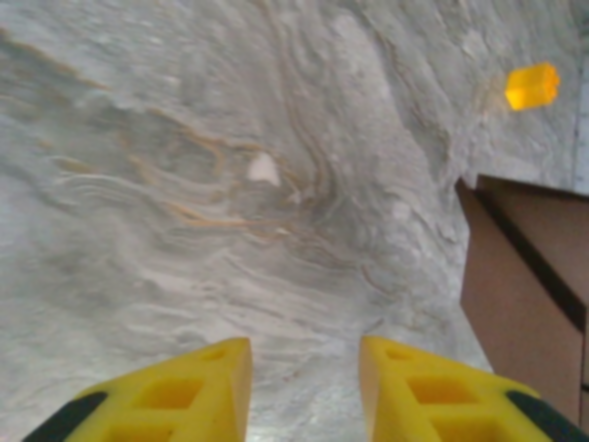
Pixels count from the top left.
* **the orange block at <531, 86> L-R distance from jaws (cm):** right by 24.9
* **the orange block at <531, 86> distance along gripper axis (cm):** 35.1
